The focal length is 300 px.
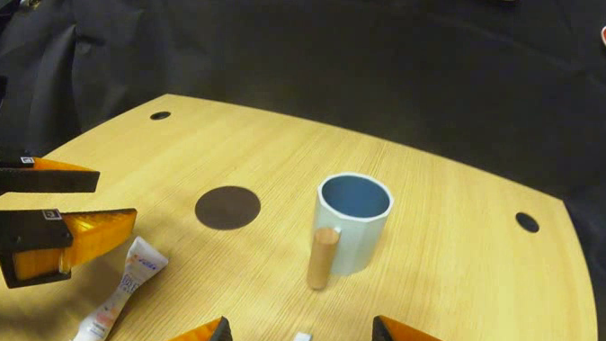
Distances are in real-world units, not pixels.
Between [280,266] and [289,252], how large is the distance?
0.025 m

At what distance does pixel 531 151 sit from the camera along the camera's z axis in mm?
412

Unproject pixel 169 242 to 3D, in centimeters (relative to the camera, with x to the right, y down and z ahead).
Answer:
(-17.0, 10.0, 32.8)

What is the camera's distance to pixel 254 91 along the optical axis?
624 mm

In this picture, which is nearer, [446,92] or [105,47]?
[446,92]

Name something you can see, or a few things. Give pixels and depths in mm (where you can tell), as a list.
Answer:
- cup (352, 221)
- desktop (467, 291): 279 mm
- coaster (227, 207): 390 mm

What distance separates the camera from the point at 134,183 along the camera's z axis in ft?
1.399

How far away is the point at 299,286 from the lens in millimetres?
287

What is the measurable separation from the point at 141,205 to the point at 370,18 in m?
0.488

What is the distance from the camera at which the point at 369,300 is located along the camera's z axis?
0.274 m

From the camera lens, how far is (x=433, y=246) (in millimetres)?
343

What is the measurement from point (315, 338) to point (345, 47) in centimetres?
48.8

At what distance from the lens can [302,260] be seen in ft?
1.047

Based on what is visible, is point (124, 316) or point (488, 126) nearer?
point (124, 316)

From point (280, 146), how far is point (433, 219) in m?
0.305

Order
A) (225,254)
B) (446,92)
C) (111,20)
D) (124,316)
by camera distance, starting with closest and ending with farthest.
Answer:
(124,316), (225,254), (446,92), (111,20)

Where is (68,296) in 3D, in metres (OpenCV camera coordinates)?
(-0.282, 0.159, 0.225)

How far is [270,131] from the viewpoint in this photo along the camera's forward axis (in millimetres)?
579
